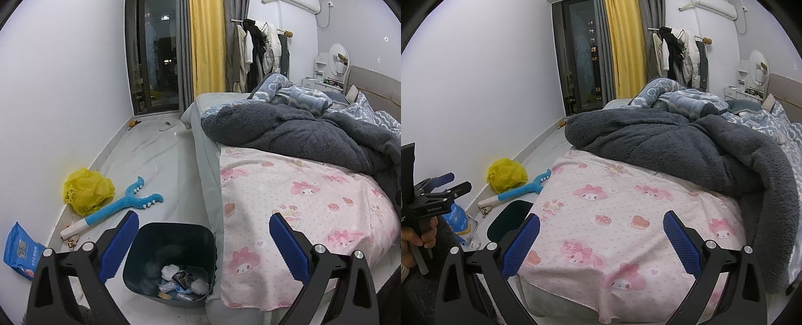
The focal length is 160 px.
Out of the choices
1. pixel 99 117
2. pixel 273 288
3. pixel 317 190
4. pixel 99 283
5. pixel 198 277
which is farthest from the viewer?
pixel 99 117

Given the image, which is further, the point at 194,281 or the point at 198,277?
the point at 198,277

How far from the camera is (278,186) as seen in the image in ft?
0.97

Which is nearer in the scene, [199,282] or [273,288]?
[273,288]

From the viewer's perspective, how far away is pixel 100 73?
1194mm

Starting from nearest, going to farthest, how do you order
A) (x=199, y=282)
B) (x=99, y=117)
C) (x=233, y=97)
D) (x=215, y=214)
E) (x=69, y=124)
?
(x=215, y=214) < (x=199, y=282) < (x=69, y=124) < (x=233, y=97) < (x=99, y=117)

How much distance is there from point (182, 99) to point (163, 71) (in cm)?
65.2

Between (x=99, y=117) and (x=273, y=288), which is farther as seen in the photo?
(x=99, y=117)

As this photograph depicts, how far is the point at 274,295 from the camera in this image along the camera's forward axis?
0.495ft

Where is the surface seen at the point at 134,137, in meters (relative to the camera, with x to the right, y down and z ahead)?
(-0.740, -0.284, 1.727)

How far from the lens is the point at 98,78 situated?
1.16 metres

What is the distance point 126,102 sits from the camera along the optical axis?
6.461 ft

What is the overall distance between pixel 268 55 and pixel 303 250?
2.30m

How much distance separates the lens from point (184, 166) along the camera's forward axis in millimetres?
1178

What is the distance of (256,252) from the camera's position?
210mm

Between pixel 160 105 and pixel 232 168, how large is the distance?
225.8 cm

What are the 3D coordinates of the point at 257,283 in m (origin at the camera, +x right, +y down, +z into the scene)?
(0.082, 0.175, 0.178)

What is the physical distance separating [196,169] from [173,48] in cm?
192.8

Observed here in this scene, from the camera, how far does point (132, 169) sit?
3.901ft

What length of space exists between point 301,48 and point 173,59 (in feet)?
6.51

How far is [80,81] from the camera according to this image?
0.89 metres

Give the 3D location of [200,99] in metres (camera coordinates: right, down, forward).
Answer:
(-0.002, -0.472, 1.153)

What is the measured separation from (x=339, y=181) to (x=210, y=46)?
2.02 meters
